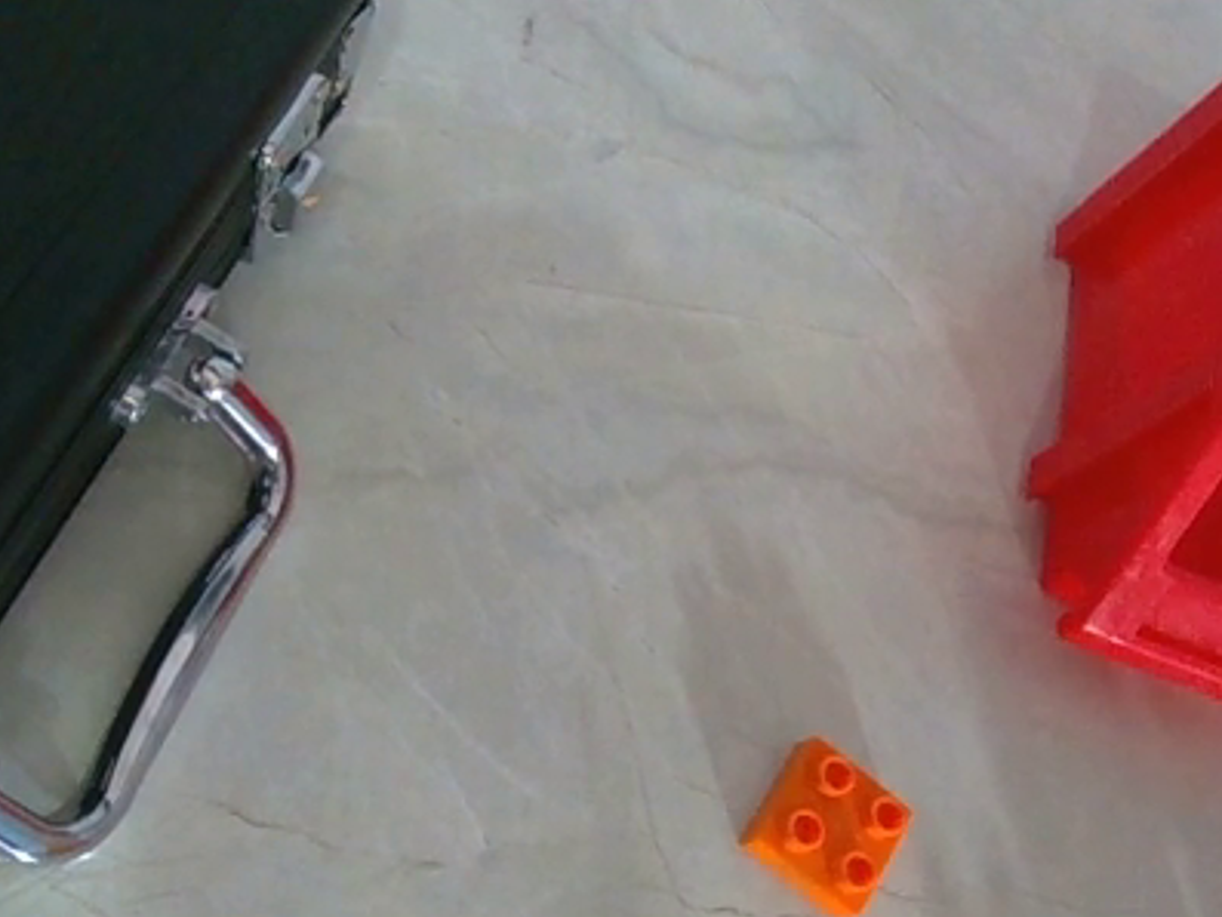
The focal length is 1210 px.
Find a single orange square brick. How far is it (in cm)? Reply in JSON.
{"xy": [829, 826], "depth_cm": 28.3}
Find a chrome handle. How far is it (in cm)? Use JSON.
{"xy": [186, 675], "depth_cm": 24.7}
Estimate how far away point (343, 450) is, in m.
0.28
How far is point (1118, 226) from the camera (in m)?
0.36
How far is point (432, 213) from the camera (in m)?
0.31
